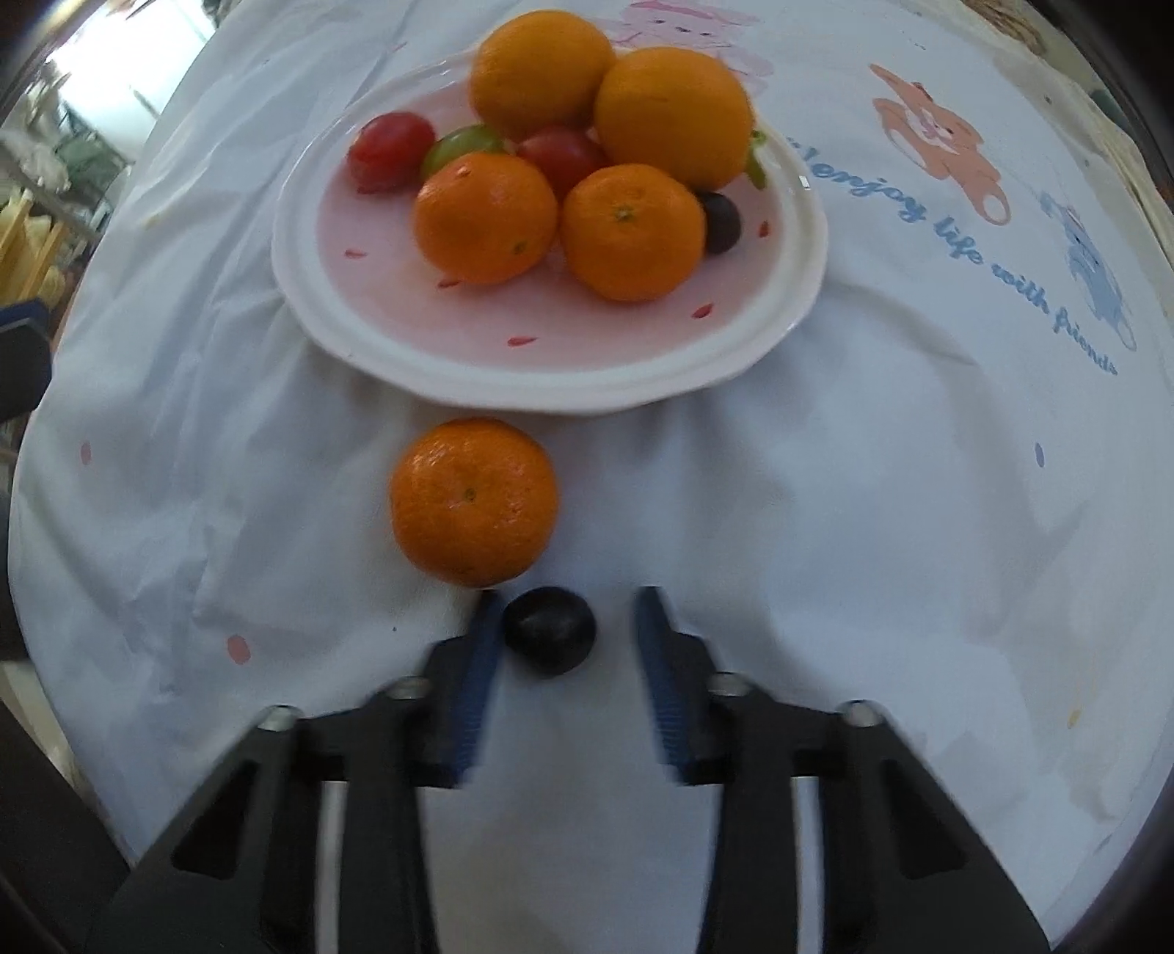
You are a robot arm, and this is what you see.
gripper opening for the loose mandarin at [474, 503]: 42 mm
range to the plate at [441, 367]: 112 mm
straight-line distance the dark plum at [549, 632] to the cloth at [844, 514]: 90 mm
